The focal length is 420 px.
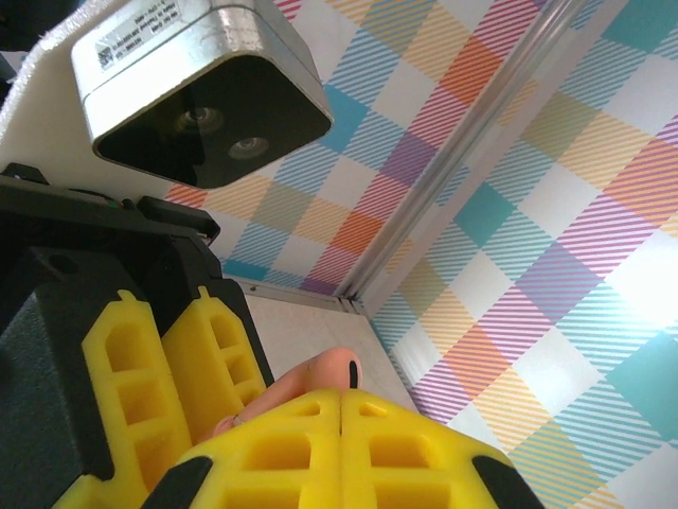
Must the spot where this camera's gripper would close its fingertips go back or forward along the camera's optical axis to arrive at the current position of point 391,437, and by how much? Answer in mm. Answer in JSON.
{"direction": "back", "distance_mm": 23}

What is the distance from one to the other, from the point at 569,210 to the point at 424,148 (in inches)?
10.56

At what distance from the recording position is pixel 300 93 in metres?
0.082

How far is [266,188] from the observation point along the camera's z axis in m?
0.692

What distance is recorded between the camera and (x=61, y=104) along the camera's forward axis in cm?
9.0

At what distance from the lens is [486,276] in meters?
0.682

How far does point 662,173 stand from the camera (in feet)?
1.714

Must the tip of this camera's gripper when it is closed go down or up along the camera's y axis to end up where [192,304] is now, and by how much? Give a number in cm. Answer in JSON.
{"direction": "up", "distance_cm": 2.2}

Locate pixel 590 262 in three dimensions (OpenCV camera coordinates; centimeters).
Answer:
(35.0, 0.9, 56.4)

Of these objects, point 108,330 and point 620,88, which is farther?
point 620,88

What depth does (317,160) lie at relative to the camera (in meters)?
0.693

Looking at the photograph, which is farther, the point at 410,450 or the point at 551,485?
the point at 551,485

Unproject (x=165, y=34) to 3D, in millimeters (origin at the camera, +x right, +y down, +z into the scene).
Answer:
(-29, -37, 70)

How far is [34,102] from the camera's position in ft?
0.284

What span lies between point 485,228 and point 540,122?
0.189 m

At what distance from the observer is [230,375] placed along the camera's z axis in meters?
0.118

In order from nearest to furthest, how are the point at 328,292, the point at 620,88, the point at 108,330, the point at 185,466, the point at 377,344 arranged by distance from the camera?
the point at 185,466 < the point at 108,330 < the point at 620,88 < the point at 377,344 < the point at 328,292

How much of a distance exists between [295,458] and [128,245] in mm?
71

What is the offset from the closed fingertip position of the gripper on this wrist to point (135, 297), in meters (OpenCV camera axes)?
(-0.046, -0.026, 0.000)

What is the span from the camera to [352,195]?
767mm

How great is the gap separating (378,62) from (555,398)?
53.8 centimetres

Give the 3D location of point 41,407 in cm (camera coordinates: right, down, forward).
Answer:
(-5.1, 2.6, 7.2)

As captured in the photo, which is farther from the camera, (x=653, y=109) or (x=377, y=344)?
(x=377, y=344)

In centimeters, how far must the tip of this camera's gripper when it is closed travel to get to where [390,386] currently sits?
64.2

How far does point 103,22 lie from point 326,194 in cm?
67.2

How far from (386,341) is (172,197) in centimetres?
47.2

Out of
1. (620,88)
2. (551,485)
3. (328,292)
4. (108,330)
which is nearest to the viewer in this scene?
(108,330)
